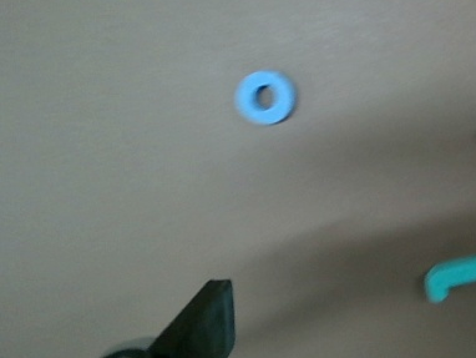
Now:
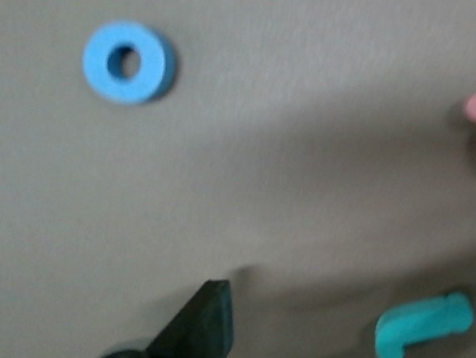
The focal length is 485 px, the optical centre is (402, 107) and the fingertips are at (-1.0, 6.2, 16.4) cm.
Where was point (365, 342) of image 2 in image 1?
[420, 285]
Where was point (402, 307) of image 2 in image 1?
[445, 263]
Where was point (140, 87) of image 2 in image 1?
[273, 113]
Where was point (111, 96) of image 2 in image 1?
[253, 119]
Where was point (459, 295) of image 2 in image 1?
out of view
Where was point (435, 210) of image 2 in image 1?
[467, 197]
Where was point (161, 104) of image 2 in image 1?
[287, 123]
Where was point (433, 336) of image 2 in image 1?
[467, 280]
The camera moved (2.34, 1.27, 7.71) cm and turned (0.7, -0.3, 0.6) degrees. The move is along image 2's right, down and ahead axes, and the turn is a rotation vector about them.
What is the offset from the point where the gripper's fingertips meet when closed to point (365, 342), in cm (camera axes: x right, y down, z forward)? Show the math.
Same point in image 1: (420, 285)
Lens distortion: small
Without the rotation = (420, 285) rotated by (-0.7, 0.3, -0.6) degrees = (425, 292)
Shift in x = 425 - 365 = 60 px
Pixels from centre = 425 - 402 = 23 px
Depth = (focal length · move right - pixels from centre · move ahead) / shift = (485 · 2.34 - 23 · 7.71) / 60 = (1134.9 - 177.33) / 60 = 957.57 / 60 = 16.0 cm
Right of the camera = (x - centre x) · depth / focal length = (365 - 402) · 16.0 / 485 = -1.2 cm
Down from the camera = (y - centre y) · depth / focal length = (342 - 107) · 16.0 / 485 = 7.8 cm
From the fingertips = (right, down, depth) - fingertips = (-1.2, 7.8, 16.0) - (-1.0, 6.2, 16.4) = (-0.2, 1.6, -0.4) cm
Between the fingers? maybe
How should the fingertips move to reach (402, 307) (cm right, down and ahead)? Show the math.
Same point in image 1: (445, 263)
Lens distortion: small
Without the rotation = (445, 263) rotated by (-0.7, 0.3, -0.6) degrees = (449, 269)
Shift in x = 449 - 402 = 47 px
Pixels from centre = 449 - 402 = 47 px
Depth = (focal length · move right - pixels from centre · move ahead) / shift = (485 · 2.34 - 47 · 7.71) / 47 = (1134.9 - 362.37) / 47 = 772.53 / 47 = 16.4 cm
Right of the camera = (x - centre x) · depth / focal length = (402 - 402) · 16.4 / 485 = 0.0 cm
Down from the camera = (y - centre y) · depth / focal length = (307 - 107) · 16.4 / 485 = 6.8 cm
From the fingertips = (right, down, depth) - fingertips = (0.0, 6.8, 16.4) - (-1.0, 6.2, 16.4) = (1.0, 0.6, 0.0) cm
Between the fingers? yes
